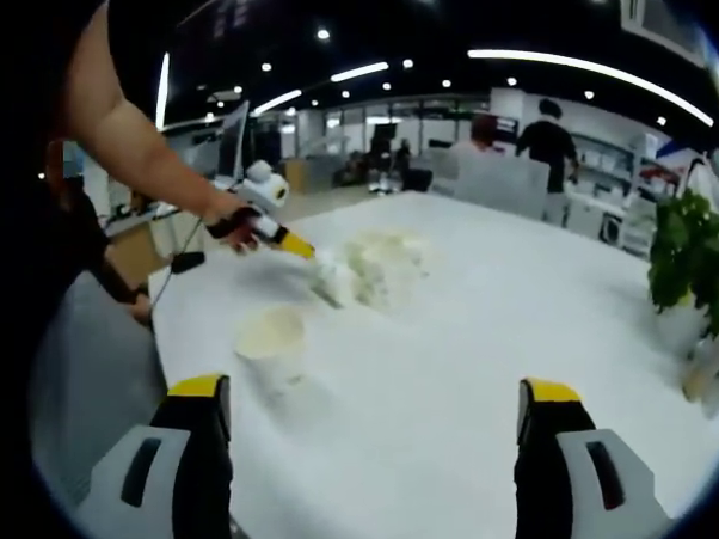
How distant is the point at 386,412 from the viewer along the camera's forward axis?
225 millimetres

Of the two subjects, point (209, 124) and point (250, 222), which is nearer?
point (250, 222)

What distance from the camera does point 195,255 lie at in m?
0.542

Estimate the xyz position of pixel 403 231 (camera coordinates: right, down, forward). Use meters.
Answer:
(0.078, -0.069, 0.448)

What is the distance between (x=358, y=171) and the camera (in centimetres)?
554.1

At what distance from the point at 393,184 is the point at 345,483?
5.269m

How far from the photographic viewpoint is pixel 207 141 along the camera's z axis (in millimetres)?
4623

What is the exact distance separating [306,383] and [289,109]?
6297 mm

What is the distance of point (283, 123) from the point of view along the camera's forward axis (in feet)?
16.699

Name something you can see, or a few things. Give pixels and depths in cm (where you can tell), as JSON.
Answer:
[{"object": "single upright cup", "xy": [271, 341], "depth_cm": 20.9}, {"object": "potted plant", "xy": [693, 265]}]

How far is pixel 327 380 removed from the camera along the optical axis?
0.871 ft

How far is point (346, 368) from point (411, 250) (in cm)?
19.9

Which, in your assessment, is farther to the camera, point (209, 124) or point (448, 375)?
point (209, 124)

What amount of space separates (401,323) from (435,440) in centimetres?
18.3

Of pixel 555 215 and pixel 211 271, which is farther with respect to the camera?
pixel 555 215

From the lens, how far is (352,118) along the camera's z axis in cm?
502.8

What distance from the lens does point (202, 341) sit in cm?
31.2

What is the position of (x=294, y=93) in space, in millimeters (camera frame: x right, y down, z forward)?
(-1530, -3993, 4629)
